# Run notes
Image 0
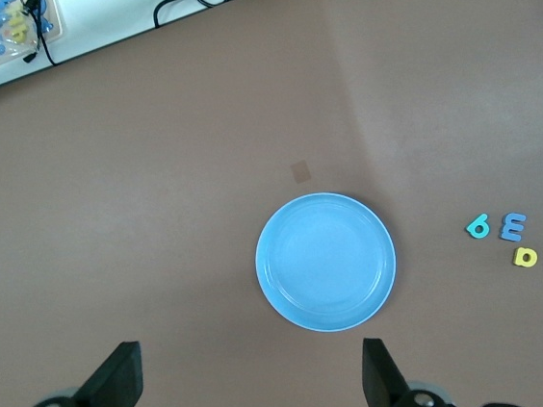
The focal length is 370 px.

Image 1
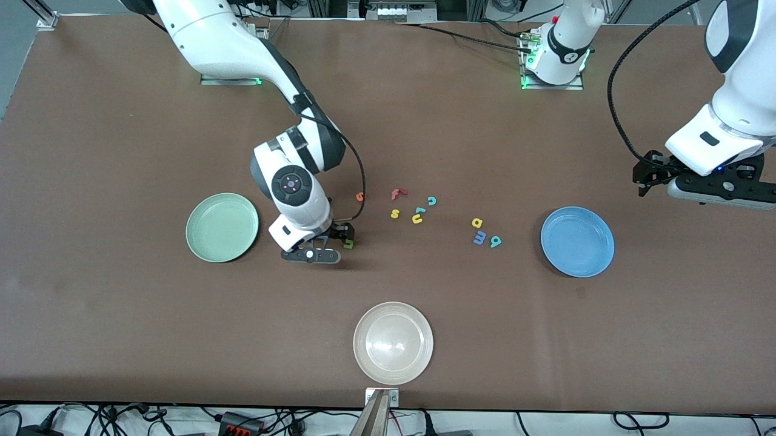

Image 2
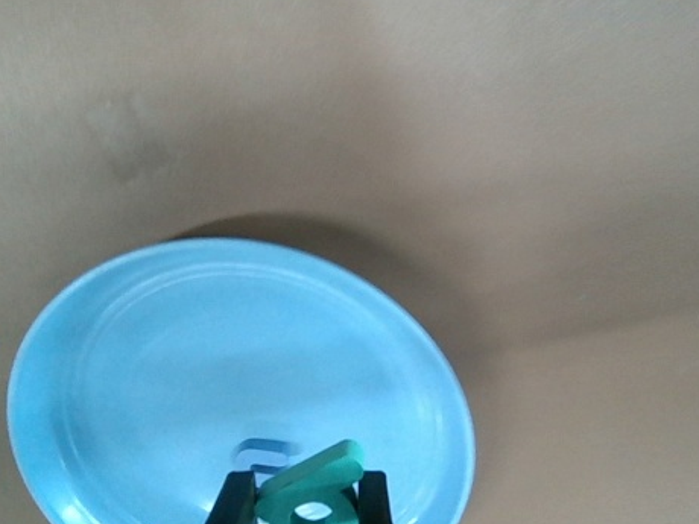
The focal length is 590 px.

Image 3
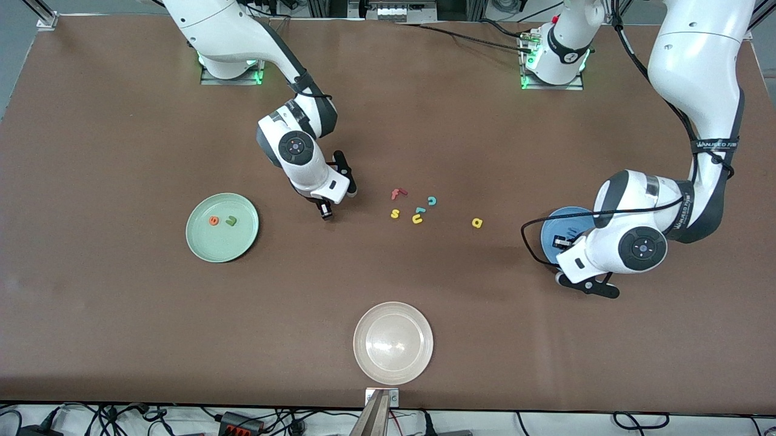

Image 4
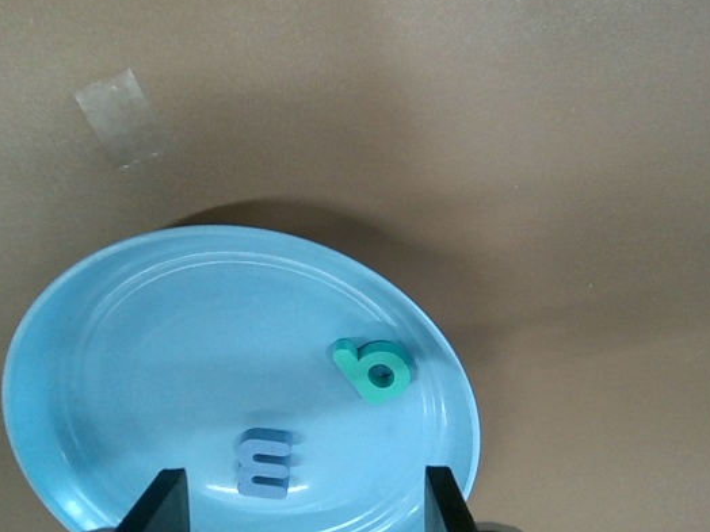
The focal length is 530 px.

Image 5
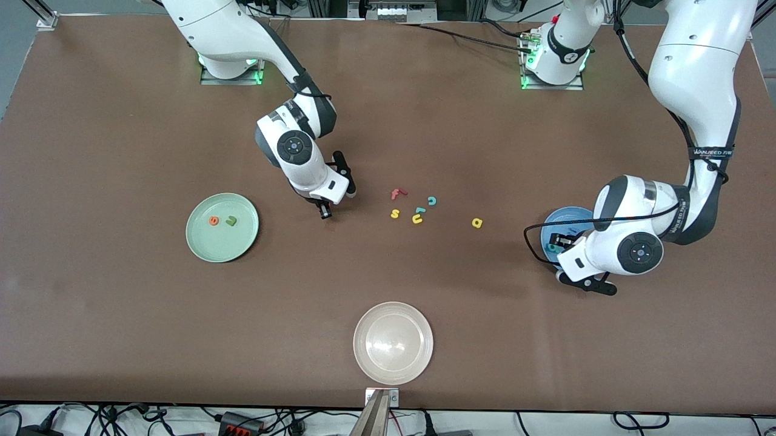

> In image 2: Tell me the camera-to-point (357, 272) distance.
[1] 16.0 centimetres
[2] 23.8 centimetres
2
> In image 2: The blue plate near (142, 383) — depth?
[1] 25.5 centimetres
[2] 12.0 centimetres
1
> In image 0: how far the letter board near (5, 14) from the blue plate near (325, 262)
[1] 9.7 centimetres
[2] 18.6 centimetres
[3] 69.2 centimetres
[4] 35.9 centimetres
3
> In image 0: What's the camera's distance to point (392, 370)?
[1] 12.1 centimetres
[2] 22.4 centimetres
1
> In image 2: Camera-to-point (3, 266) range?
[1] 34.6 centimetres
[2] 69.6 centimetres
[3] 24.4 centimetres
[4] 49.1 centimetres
3
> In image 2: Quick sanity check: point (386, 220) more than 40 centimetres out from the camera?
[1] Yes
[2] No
2
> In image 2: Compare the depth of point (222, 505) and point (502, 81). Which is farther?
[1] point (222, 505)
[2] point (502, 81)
2
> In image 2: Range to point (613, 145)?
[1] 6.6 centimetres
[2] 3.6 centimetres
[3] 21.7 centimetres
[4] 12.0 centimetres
3
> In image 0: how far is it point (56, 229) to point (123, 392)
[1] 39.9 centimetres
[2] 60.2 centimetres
2
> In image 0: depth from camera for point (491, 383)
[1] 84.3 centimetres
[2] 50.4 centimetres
2
